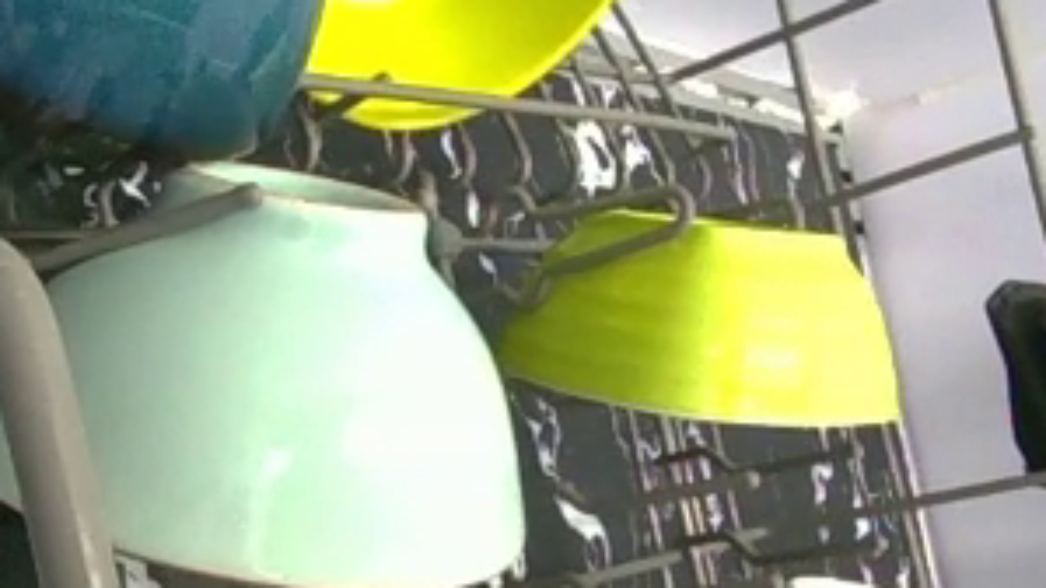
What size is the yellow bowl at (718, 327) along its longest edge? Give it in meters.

Approximately 0.097 m.

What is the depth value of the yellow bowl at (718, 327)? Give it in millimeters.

Approximately 395 mm.

